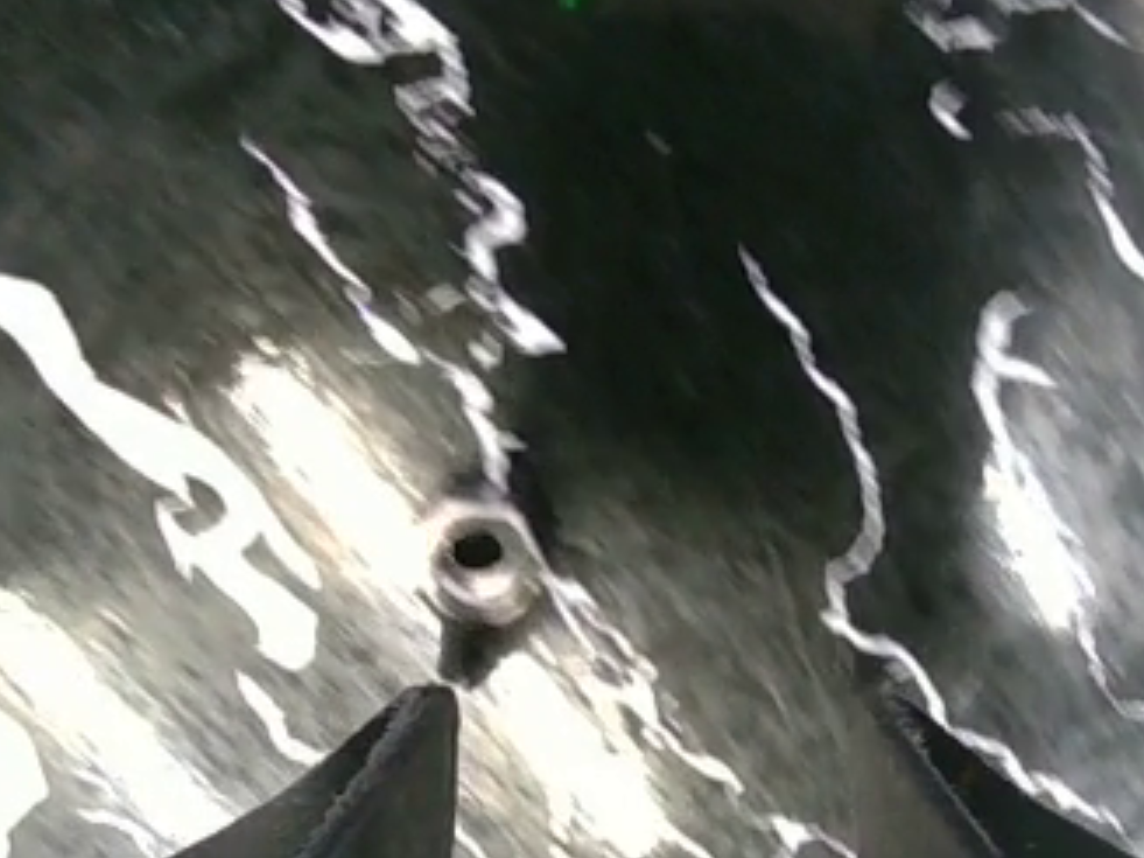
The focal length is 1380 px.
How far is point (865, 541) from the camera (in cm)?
14.7
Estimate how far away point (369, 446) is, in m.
0.14
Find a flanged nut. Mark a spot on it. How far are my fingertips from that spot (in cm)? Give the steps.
Where the fingertips would meet: at (648, 723), depth ≈ 14.9 cm
Flanged nut: at (484, 544), depth ≈ 14.9 cm
Ahead = object depth − fingertip depth = 14.9 − 14.9 = 0.0 cm
Right of the fingertips ≈ -1.8 cm
Down from the fingertips ≈ -1.9 cm
Straight-line distance = √(ahead² + right² + down²) = √(0.0² + (-1.8)² + (-1.9)²) = 2.6 cm
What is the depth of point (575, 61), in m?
0.13
